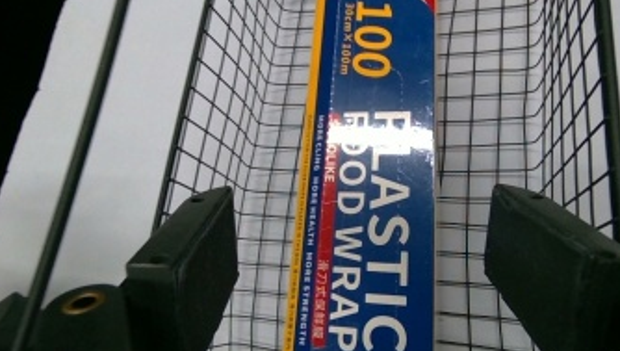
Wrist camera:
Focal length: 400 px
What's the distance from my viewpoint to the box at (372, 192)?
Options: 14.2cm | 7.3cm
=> 14.2cm
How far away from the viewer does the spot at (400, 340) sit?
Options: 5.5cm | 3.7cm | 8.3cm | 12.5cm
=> 12.5cm
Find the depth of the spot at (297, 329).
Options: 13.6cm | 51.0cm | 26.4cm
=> 13.6cm
